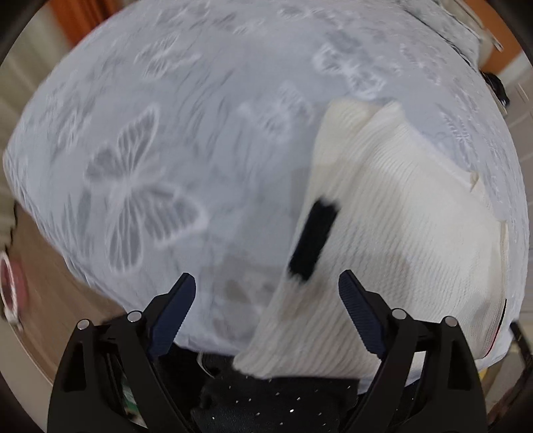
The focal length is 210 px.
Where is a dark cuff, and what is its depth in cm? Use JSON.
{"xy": [315, 238], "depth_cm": 11.5}
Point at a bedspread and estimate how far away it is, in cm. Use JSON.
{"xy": [166, 133], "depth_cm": 17.0}
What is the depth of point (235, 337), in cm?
14.6
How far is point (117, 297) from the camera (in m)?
0.142
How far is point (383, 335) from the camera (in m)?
0.060
